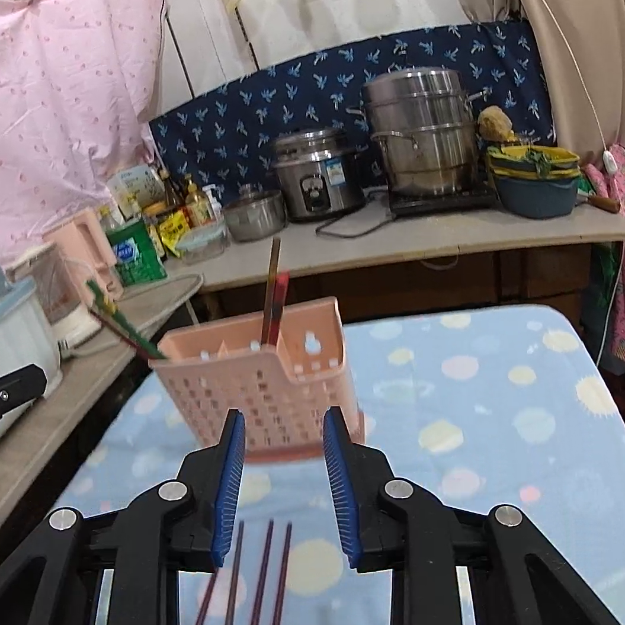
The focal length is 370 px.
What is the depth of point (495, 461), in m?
0.288
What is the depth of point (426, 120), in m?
0.705
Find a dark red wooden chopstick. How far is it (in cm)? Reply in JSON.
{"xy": [236, 564], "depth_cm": 28.1}
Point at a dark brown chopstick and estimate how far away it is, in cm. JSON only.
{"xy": [266, 556], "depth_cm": 28.2}
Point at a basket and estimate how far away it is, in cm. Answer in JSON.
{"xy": [216, 369], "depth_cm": 32.6}
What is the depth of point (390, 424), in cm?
37.6
